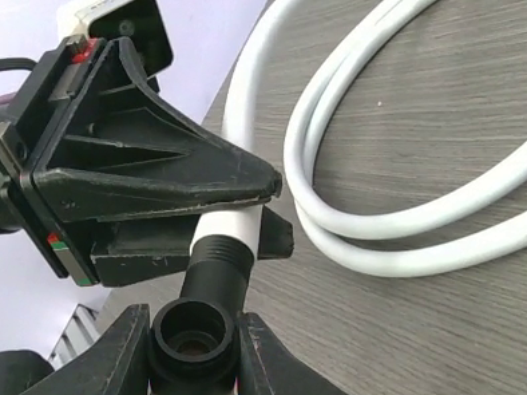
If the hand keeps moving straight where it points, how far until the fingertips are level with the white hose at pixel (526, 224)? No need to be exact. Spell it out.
Seventy-five millimetres.
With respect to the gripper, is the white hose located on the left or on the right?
Right.
